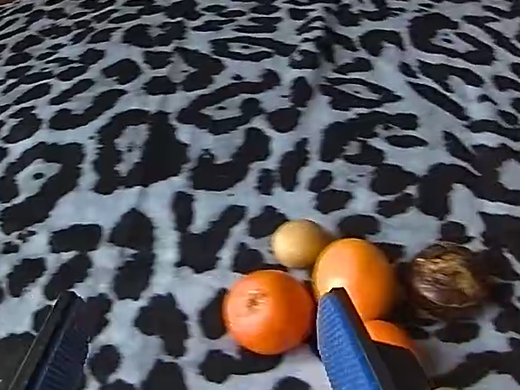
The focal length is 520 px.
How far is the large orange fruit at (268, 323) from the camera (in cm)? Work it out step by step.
Physical size ≈ 3.8 cm
Opposite edges: (268, 270), (268, 354)
Apparent size = 354 - 270 = 84 px
Depth = focal length × physical size / apparent size = 520 × 3.8 / 84 = 23.5 cm
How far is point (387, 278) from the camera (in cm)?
21.9
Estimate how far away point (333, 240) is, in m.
0.263
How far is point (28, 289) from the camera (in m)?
0.281
